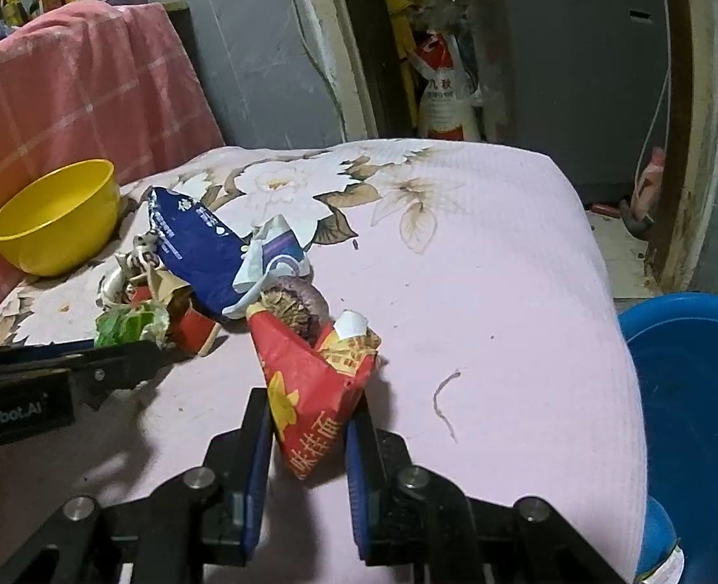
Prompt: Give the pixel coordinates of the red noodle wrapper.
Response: (312, 391)

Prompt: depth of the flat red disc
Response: I'd need a view that shows the flat red disc, and this one doesn't.

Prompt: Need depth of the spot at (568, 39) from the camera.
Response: 73.7 cm

